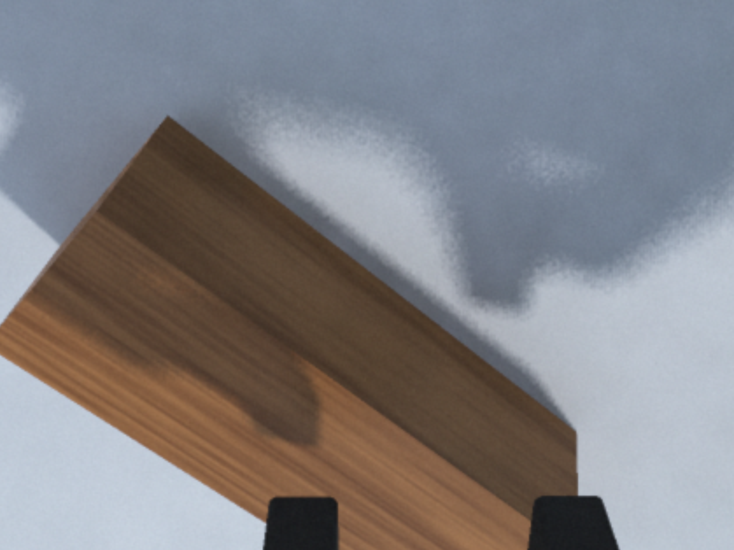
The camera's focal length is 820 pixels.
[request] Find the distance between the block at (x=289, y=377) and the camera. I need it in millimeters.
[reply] 122 mm
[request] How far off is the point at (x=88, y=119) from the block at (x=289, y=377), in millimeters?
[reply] 52 mm
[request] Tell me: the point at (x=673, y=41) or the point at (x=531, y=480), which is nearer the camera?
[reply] the point at (x=673, y=41)
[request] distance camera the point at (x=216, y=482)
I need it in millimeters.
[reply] 143 mm
